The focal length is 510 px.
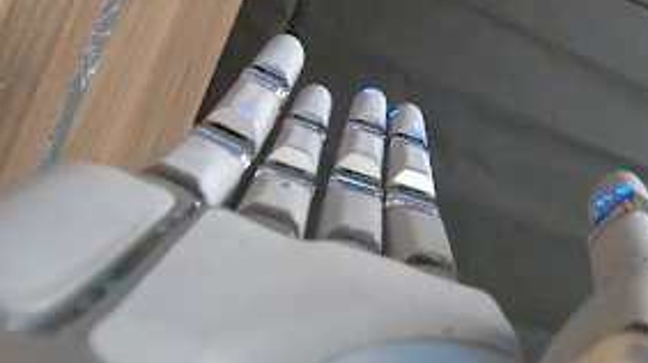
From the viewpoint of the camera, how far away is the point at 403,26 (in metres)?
0.535

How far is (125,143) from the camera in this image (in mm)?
390

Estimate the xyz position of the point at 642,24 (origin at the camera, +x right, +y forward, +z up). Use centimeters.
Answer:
(37.4, 53.1, 17.0)

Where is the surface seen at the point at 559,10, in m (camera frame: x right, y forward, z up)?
(0.268, 0.531, 0.180)

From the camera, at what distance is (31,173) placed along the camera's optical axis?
0.934 feet

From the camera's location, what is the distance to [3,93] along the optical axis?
0.766 feet

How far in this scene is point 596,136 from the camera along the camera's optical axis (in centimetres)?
54.2

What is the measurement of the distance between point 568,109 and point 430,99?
0.162 meters

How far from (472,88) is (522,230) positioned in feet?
0.519

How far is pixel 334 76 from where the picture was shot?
54.0 cm

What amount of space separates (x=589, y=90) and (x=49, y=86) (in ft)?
1.673

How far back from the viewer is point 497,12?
20.97 inches

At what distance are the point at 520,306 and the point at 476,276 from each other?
0.199ft

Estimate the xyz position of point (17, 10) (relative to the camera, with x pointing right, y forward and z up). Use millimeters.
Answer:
(-112, 217, 61)

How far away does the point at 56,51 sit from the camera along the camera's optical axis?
256mm

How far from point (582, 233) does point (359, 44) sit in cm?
32.0

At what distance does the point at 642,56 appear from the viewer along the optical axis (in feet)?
1.753

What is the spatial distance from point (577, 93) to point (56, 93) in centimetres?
49.4
